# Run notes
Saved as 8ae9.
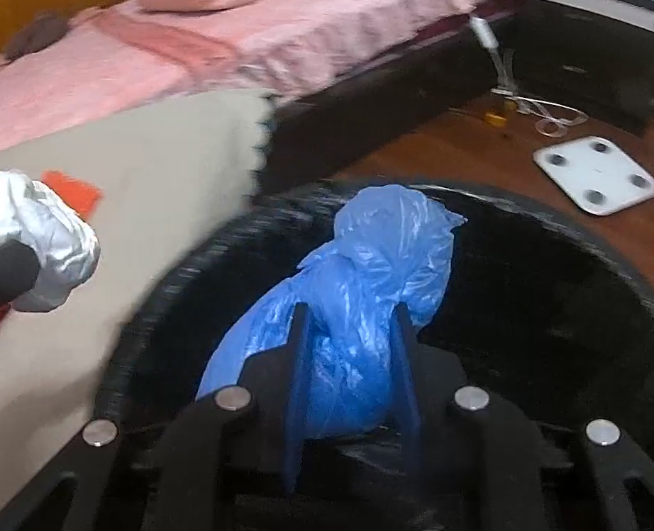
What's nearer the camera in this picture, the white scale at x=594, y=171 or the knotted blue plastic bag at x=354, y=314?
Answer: The closer one is the knotted blue plastic bag.
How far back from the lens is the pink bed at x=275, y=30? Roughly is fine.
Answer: It's 90 centimetres away.
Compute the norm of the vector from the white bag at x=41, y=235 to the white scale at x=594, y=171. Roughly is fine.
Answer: Straight line: 122 centimetres.
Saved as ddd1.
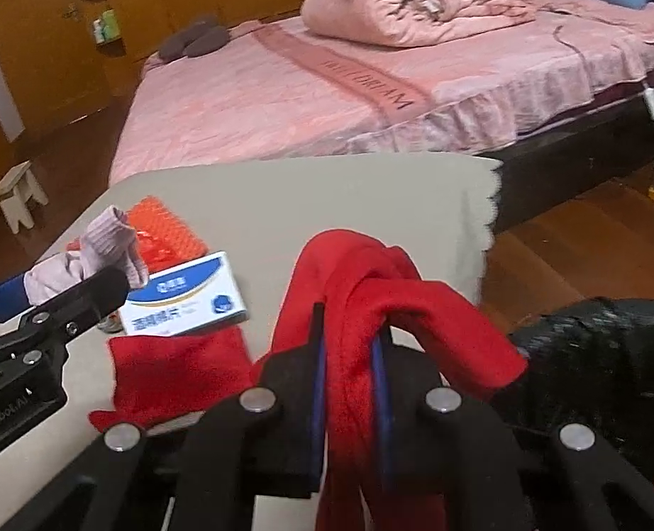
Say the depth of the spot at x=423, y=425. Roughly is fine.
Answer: The spot at x=423, y=425 sits about 8 centimetres away.
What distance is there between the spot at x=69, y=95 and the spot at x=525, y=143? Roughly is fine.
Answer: roughly 374 centimetres
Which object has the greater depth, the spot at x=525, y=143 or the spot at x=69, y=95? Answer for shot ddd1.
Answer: The spot at x=69, y=95 is further away.
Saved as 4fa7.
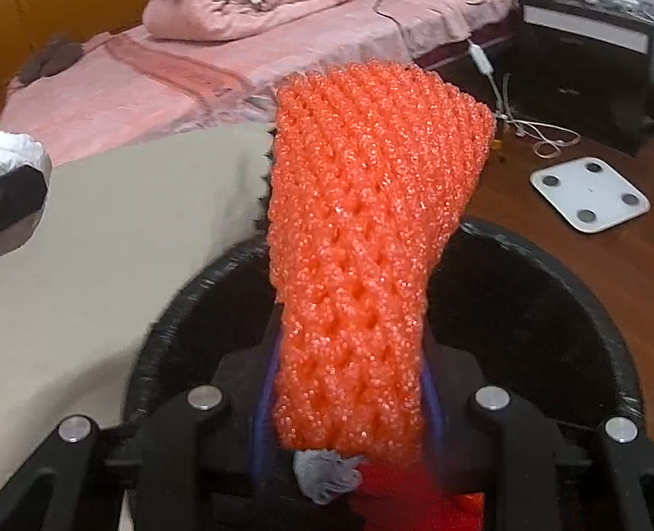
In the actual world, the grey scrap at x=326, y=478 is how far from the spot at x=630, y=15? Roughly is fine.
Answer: Roughly 139 centimetres.
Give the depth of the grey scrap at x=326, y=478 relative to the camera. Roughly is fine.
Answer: Maybe 32 centimetres.
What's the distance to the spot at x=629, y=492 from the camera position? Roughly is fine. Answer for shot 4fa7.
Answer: Depth: 5 centimetres.
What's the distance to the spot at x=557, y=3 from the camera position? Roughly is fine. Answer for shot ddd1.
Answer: The spot at x=557, y=3 sits about 125 centimetres away.
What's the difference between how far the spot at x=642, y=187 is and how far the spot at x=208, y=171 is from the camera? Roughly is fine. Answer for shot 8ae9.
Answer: About 51 centimetres.
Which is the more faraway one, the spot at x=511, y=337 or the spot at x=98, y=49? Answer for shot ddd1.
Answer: The spot at x=98, y=49 is the more distant one.
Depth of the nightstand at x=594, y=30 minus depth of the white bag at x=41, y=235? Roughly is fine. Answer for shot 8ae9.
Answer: by 85 centimetres
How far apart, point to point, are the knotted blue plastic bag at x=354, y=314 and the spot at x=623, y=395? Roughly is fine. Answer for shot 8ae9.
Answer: It's about 20 centimetres.
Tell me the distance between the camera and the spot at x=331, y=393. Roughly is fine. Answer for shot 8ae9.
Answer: Approximately 11 centimetres.
